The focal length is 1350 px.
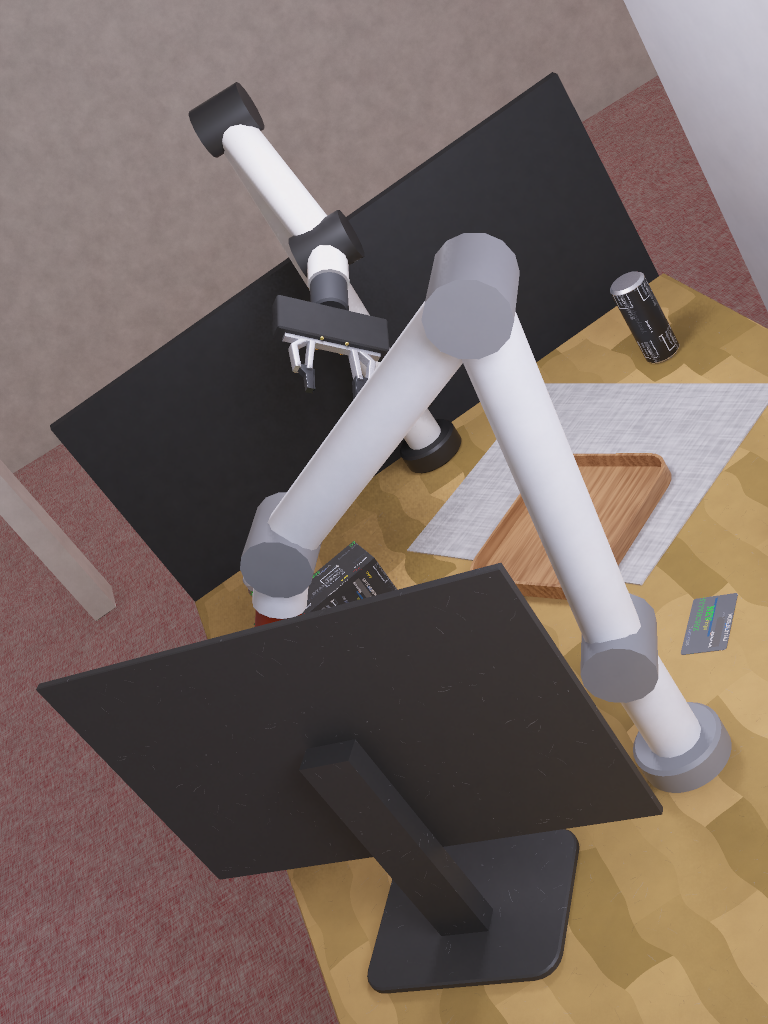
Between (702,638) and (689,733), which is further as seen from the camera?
(702,638)

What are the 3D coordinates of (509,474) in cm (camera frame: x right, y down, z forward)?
(18.2, -5.4, 196.1)

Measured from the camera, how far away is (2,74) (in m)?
4.558

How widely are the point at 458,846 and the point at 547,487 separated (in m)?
0.480

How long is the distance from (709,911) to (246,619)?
0.981 metres

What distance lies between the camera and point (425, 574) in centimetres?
188.6

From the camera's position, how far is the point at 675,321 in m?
2.042

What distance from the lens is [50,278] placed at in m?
4.927

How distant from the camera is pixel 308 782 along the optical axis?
1289 millimetres

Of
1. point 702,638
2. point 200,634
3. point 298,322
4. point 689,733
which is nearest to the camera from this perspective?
point 689,733

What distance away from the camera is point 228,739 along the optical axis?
4.178ft

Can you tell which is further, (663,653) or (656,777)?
(663,653)

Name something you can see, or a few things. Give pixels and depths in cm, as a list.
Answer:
- can (644, 317): 192.8 cm
- monitor (382, 765): 124.4 cm

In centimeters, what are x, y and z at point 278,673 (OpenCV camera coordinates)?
(-9.3, 14.2, 119.1)

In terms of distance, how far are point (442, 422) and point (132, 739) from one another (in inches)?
37.05

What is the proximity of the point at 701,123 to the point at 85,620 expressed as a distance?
258.1cm

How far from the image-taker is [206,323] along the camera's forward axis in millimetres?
2062

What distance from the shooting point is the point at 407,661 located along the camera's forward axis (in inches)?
44.86
